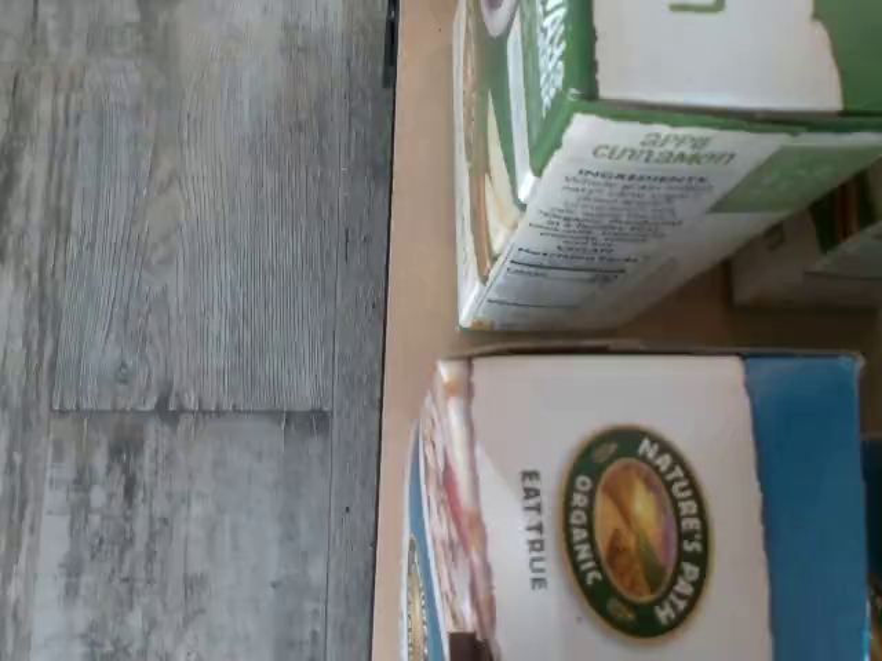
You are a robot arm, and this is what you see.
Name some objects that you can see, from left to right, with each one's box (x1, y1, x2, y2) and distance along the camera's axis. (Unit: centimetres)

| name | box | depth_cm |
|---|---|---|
| green and white box | [453, 0, 882, 329] | 14.9 |
| green and white box | [733, 164, 882, 307] | 26.2 |

